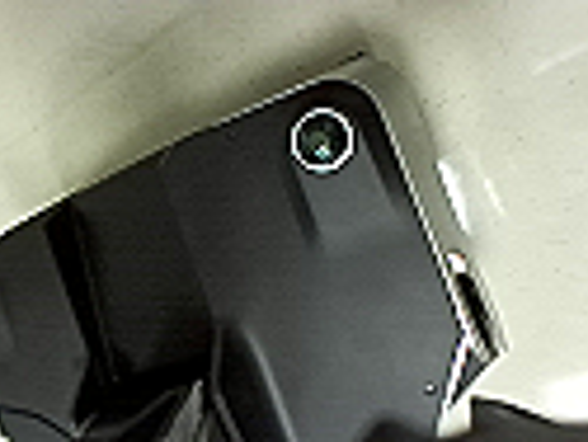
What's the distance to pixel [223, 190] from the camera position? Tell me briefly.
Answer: Pixel [223, 190] sits about 16.3 inches away.
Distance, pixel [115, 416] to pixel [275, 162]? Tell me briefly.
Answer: Best guess: 12.7 inches.
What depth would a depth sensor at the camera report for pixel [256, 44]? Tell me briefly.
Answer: 26.0 inches, roughly.
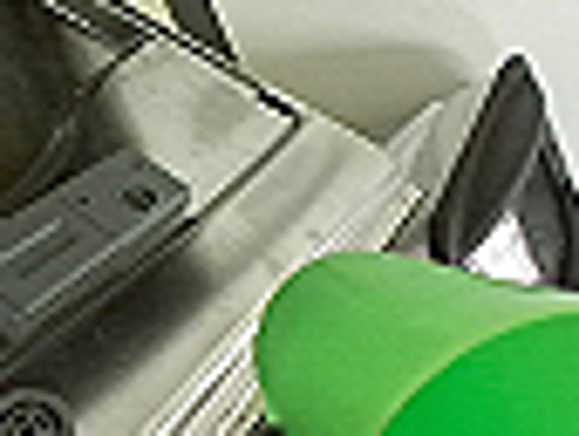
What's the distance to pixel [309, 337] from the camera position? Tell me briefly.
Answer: Pixel [309, 337] sits about 7.3 inches away.
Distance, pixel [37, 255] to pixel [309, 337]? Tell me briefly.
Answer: Best guess: 12.1 inches.
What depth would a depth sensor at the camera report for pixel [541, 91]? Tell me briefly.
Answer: 38.7 inches, roughly.
